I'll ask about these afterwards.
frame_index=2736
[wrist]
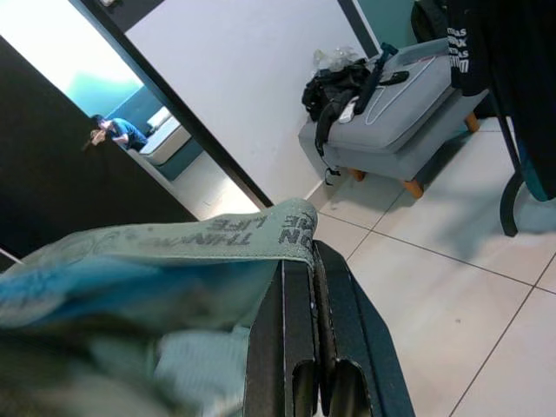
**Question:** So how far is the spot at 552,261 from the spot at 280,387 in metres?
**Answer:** 0.945

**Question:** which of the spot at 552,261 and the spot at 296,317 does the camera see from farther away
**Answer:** spot at 552,261

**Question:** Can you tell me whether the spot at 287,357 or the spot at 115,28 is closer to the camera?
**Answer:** spot at 287,357

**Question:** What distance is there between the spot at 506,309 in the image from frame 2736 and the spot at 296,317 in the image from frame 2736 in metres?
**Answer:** 0.882

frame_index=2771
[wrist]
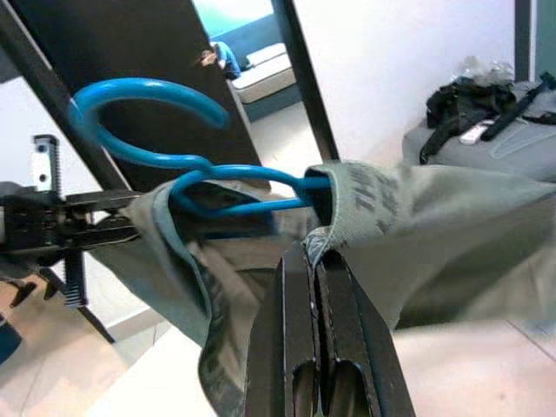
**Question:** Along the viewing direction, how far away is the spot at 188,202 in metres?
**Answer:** 0.143

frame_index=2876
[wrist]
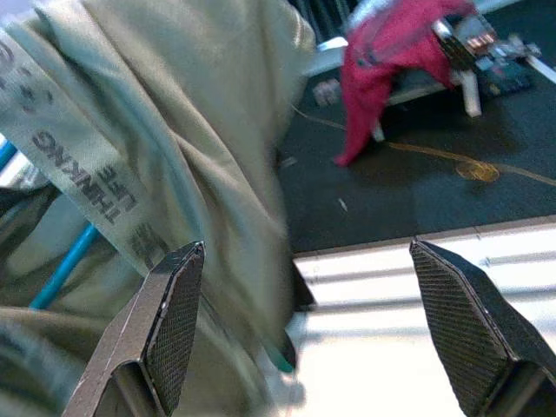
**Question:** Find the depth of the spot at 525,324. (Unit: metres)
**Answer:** 0.073

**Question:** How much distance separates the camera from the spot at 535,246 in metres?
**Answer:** 0.890

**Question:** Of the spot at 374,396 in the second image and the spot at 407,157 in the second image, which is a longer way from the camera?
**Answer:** spot at 407,157 in the second image

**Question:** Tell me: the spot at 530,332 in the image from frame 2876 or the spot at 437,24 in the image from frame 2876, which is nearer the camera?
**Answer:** spot at 530,332 in the image from frame 2876

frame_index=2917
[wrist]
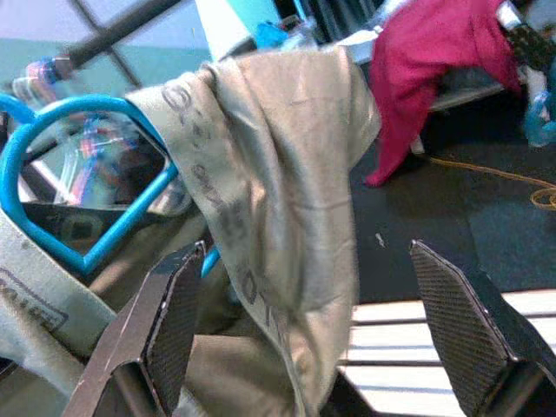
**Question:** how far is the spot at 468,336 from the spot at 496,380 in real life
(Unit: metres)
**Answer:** 0.011

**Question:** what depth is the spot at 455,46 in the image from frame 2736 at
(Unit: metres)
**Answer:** 0.588

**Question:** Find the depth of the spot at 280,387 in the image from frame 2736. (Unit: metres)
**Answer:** 0.062

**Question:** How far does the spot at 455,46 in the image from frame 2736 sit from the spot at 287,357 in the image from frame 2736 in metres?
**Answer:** 0.668

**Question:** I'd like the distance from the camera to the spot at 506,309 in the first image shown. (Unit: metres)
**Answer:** 0.769

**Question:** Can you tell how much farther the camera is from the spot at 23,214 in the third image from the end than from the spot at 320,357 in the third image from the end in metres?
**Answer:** 0.152

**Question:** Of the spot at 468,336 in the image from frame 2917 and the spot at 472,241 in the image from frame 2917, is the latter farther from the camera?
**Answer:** yes

